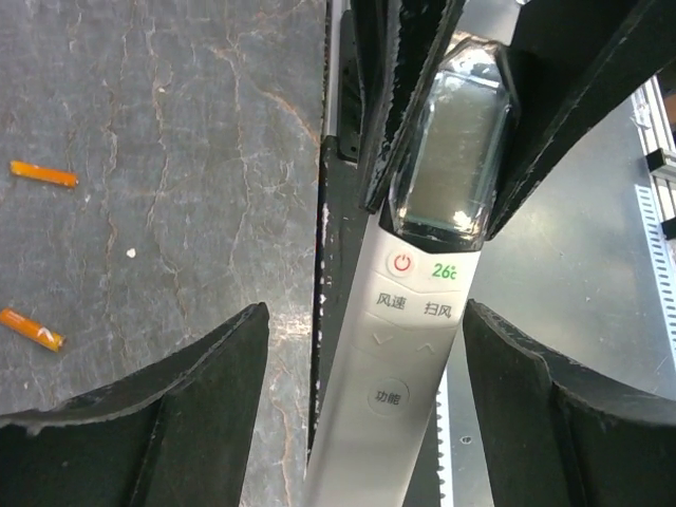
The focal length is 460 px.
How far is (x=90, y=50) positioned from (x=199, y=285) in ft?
0.76

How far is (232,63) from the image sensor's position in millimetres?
461

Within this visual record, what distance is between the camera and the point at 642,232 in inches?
23.64

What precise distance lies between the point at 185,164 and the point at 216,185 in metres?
0.03

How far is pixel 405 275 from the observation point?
116mm

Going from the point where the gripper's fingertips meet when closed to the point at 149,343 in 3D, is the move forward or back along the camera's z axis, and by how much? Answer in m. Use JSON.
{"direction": "forward", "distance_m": 0.204}

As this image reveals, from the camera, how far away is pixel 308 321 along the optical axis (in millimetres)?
401

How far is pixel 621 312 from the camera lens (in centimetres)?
53.5

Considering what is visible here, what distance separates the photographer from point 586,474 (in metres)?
0.06

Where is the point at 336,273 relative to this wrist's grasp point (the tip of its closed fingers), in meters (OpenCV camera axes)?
(-0.010, -0.002, 0.275)

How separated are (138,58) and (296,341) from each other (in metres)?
0.29

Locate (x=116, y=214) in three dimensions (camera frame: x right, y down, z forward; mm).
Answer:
(-176, -31, 375)

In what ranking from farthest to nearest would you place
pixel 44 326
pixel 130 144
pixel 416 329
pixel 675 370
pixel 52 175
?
pixel 675 370
pixel 130 144
pixel 52 175
pixel 44 326
pixel 416 329

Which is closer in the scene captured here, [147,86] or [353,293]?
[353,293]

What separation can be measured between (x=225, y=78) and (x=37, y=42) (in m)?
0.15

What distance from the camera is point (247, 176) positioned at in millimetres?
426

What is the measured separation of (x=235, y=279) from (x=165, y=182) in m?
0.10

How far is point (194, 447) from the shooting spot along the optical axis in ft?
0.28

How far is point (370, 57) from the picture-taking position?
0.11m

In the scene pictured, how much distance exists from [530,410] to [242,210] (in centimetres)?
35.8

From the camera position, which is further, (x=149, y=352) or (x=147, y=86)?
(x=147, y=86)

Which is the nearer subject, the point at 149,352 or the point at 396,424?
the point at 396,424

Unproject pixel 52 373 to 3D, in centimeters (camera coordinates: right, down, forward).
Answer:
(-19.6, 8.3, 32.7)

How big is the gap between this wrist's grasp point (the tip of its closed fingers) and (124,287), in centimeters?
27.3

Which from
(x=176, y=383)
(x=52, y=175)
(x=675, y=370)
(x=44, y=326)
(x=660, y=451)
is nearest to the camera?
(x=660, y=451)

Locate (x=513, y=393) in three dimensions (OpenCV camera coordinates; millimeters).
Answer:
(37, 30, 93)

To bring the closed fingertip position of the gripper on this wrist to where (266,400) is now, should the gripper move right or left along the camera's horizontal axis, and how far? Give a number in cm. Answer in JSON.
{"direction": "left", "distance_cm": 6.5}
